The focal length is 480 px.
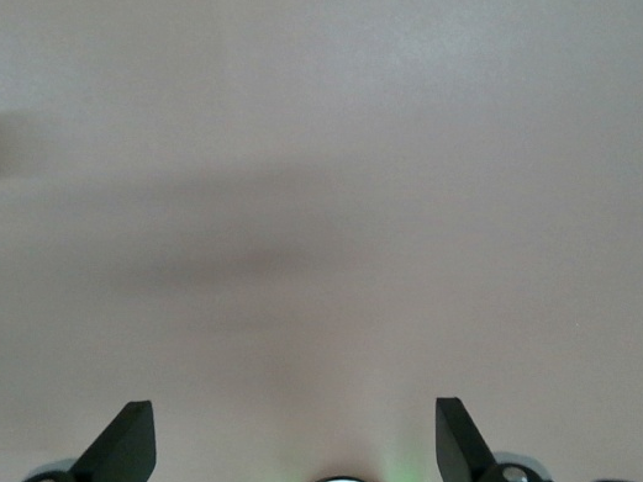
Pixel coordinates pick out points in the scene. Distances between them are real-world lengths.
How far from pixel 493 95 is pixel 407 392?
41.6cm

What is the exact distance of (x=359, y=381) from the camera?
0.679 metres

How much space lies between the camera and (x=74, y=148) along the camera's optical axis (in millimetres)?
596

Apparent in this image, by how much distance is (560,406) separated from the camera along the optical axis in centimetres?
67.7

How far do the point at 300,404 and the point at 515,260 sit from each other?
0.361 metres

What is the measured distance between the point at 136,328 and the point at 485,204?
499 millimetres

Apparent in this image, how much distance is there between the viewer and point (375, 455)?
2.349 feet

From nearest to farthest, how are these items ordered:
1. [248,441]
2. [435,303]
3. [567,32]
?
[567,32], [435,303], [248,441]

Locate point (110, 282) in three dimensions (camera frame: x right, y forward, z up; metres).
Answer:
(-0.286, 0.649, -0.057)

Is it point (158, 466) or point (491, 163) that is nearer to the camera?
point (491, 163)

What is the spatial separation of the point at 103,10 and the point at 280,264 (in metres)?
0.368

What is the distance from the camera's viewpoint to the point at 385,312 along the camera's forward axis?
64.5 cm

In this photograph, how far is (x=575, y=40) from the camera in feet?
1.753

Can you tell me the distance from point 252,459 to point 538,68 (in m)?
0.667

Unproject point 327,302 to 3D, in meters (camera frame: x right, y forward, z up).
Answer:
(0.008, 0.645, -0.083)

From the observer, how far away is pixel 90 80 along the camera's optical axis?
1.874ft

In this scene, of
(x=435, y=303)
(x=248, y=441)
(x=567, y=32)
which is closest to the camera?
(x=567, y=32)

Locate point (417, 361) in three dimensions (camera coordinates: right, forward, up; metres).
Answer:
(0.134, 0.666, -0.168)

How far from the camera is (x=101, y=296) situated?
25.82 inches

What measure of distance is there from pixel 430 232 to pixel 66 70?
0.487m

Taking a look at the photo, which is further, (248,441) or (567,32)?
(248,441)

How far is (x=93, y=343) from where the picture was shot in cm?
67.8
